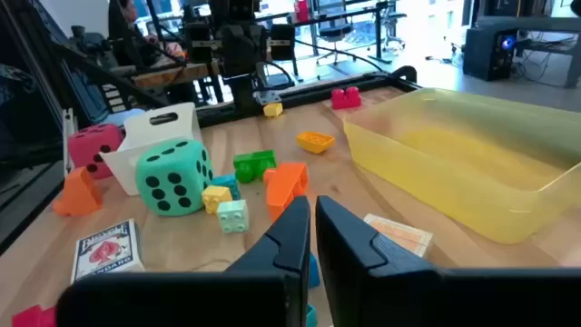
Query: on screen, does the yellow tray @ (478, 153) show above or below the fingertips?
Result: above
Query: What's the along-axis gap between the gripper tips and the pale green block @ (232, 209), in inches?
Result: 7.9
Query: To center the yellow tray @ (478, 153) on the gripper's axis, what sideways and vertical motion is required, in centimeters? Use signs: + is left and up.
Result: [-25.6, -7.8]
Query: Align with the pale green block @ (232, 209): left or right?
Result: left
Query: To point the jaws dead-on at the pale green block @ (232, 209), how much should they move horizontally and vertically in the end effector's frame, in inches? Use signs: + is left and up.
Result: [3.0, -4.5]
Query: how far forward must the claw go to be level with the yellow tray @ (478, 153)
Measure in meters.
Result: 0.296
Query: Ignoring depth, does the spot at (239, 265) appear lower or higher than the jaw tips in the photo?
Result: lower
